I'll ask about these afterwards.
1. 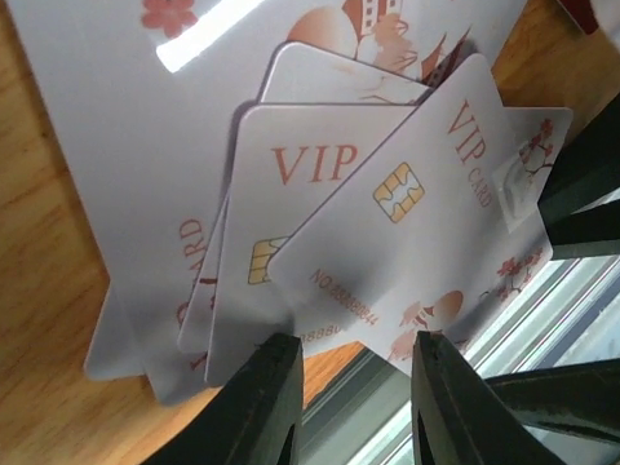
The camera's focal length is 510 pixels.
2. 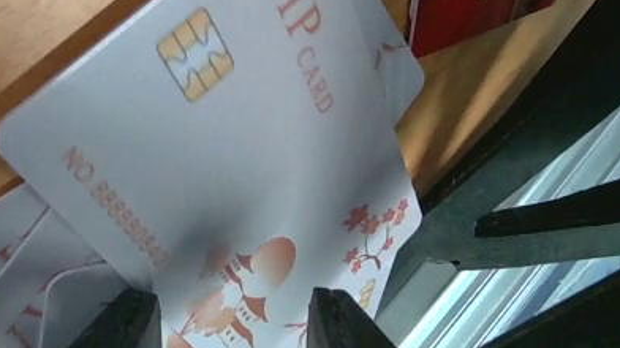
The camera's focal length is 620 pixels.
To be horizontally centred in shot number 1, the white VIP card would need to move left.
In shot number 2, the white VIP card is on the left.
